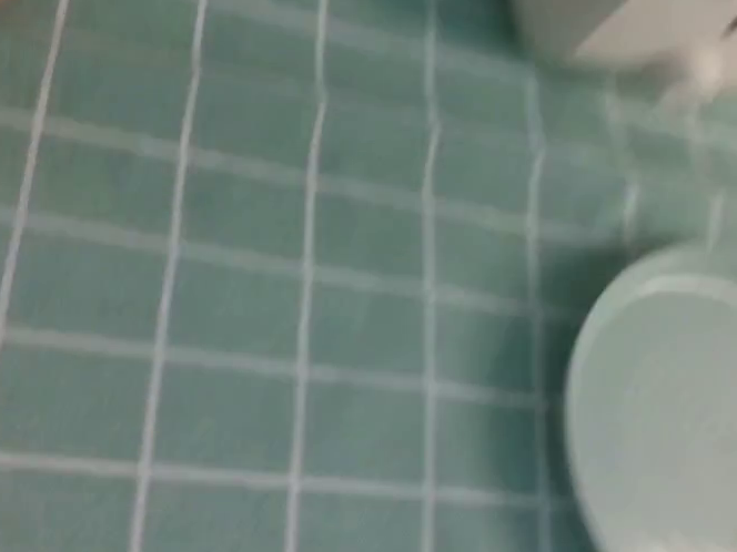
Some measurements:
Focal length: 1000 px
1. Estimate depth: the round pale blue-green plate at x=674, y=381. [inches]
The camera is 16.0 inches from the round pale blue-green plate at x=674, y=381.
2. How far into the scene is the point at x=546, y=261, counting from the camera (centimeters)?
About 39.7 centimeters from the camera.
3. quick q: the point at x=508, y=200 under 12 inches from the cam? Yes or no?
no
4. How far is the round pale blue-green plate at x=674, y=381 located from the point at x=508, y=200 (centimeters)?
Straight line: 10.2 centimeters.
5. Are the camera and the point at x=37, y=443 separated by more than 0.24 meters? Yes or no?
yes
